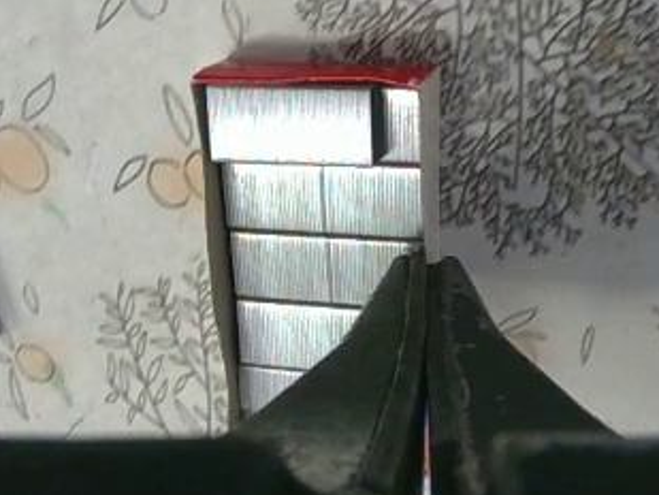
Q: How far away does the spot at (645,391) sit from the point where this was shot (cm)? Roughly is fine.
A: 16
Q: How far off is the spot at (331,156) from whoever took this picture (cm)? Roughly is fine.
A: 14
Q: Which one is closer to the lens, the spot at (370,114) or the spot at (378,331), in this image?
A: spot at (378,331)
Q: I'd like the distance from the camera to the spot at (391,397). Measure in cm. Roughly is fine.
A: 9
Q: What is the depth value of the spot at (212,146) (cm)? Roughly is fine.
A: 15
